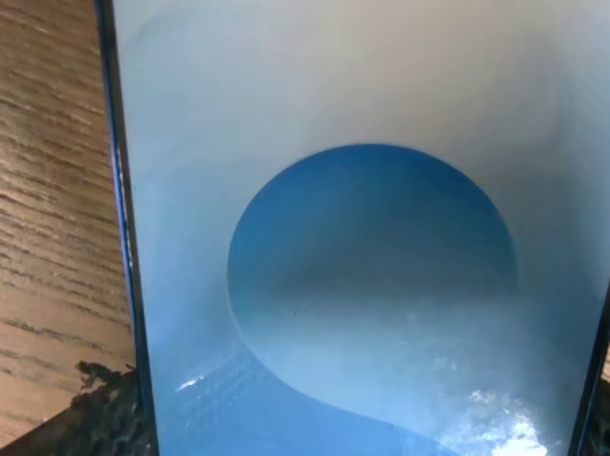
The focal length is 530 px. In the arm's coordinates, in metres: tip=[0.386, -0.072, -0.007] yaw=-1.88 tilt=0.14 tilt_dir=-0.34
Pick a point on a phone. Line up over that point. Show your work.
Phone: pixel (389, 89)
Going straight down, the gripper lands at: (368, 405)
Error right in the image: about 0.002 m
Error up in the image: about 0.056 m
Image right, in the arm's axes = (cos(yaw), sin(yaw)) = (cos(-1.88), sin(-1.88)) = (-0.304, -0.953)
Image up, in the arm's axes = (-sin(yaw), cos(yaw)) = (0.953, -0.304)
Move = error right * image right + error up * image up = 0.002 * (-0.304, -0.953) + 0.056 * (0.953, -0.304) = (0.053, -0.019) m
New position = tip + move = (0.386, -0.072) + (0.053, -0.019) = (0.439, -0.091) m
Distance to move = sqrt(0.053^2 + (-0.019)^2) = 0.056 m
Lined up before the move (within 0.02 m)? 0.056 >= 0.02, so no
